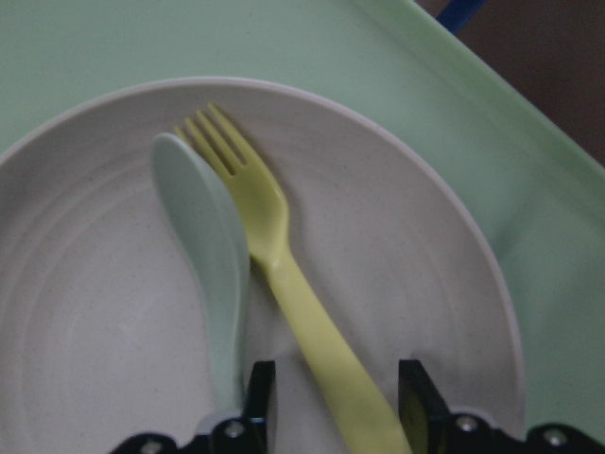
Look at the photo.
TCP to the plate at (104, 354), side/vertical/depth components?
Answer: 0.09 m to the left / 0.01 m up / 0.01 m forward
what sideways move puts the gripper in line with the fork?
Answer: 0.01 m to the right
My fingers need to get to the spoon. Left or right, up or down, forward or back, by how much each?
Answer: 0.05 m to the left / 0.07 m up / 0.01 m forward
